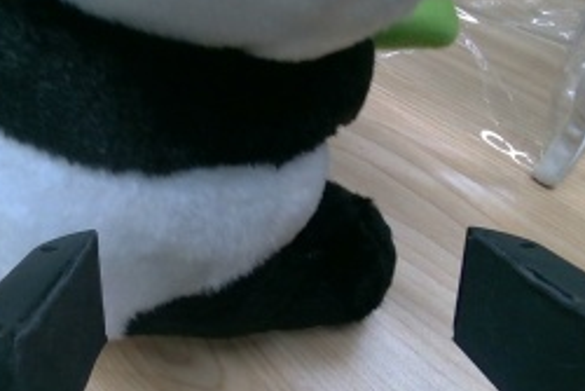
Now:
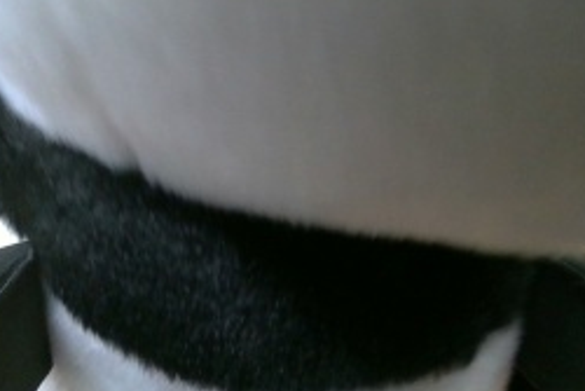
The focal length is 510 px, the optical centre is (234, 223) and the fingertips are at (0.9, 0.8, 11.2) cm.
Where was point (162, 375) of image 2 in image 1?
[65, 162]
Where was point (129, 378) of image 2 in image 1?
[42, 169]
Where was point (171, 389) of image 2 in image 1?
[73, 174]
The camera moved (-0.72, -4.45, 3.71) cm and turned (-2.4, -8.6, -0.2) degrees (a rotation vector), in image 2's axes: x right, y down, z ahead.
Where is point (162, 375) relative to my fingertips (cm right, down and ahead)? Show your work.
Match in image 1: (65, 162)
Lens distortion: small
Without the rotation = (65, 162) rotated by (2.4, 8.6, 0.2) degrees = (146, 142)
Shift in y = 142 - 375 = -233 px
Pixels from centre = 142 - 223 = -81 px
Depth = (focal length × move down - pixels from centre × move ahead) / shift = (510 × (-4.45) - (-81) × 3.71) / (-233) = (-2269.5 - (-300.51)) / (-233) = -1968.99 / (-233) = 8.5 cm
Right of the camera = (x - centre x) × depth / focal length = (162 - 234) × 8.5 / 510 = -1.2 cm
Down from the camera = (y - centre y) × depth / focal length = (375 - 223) × 8.5 / 510 = 2.5 cm
Offset = (right, down, depth) - fingertips = (-1.2, 2.5, 8.5) - (0.9, 0.8, 11.2) = (-2.1, 1.7, -2.7) cm
If I closed now, would that point be between the fingertips? maybe
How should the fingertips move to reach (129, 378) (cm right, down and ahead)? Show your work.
Match in image 1: (42, 169)
Lens distortion: small
Without the rotation = (42, 169) rotated by (2.4, 8.6, 0.2) degrees = (125, 150)
Shift in y = 150 - 378 = -228 px
Pixels from centre = 150 - 223 = -73 px
Depth = (focal length × move down - pixels from centre × move ahead) / shift = (510 × (-4.45) - (-73) × 3.71) / (-228) = (-2269.5 - (-270.83)) / (-228) = -1998.67 / (-228) = 8.8 cm
Right of the camera = (x - centre x) × depth / focal length = (129 - 234) × 8.8 / 510 = -1.8 cm
Down from the camera = (y - centre y) × depth / focal length = (378 - 223) × 8.8 / 510 = 2.7 cm
Offset = (right, down, depth) - fingertips = (-1.8, 2.7, 8.8) - (0.9, 0.8, 11.2) = (-2.7, 1.9, -2.4) cm
If I closed now, would that point be between the fingertips? maybe
